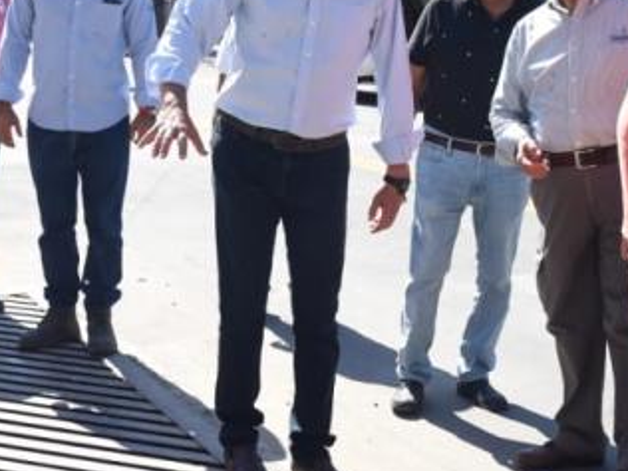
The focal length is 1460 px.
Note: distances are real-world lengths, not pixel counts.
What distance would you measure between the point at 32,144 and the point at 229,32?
2068 mm

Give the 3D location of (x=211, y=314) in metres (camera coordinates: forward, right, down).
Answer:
(7.18, -0.50, 0.39)

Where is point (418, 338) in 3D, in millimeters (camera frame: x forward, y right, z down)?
(5721, 409, 405)

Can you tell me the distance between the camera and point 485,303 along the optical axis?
5.76 m

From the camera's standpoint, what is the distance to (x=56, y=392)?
570 cm

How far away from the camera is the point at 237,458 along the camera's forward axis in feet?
15.4

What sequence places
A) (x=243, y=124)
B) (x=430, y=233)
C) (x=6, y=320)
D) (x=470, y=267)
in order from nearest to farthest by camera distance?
(x=243, y=124) < (x=430, y=233) < (x=6, y=320) < (x=470, y=267)

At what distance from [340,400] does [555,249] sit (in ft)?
4.40

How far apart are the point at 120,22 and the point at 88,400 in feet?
5.59

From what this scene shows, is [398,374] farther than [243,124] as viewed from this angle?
Yes

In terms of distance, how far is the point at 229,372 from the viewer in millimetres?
4710

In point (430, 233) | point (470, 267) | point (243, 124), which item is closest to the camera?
point (243, 124)

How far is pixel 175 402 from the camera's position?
5613 millimetres

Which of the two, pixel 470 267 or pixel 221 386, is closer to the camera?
pixel 221 386

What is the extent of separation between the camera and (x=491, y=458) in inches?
201

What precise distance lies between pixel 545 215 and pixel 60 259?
241 cm

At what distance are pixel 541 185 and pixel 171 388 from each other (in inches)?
71.6

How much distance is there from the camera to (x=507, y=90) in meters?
5.09

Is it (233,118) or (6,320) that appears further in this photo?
(6,320)

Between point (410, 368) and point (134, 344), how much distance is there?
57.8 inches

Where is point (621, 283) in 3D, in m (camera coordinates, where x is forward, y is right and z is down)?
(4.67, 0.98, 0.15)

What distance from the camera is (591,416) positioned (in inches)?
194

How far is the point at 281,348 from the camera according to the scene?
6.67m
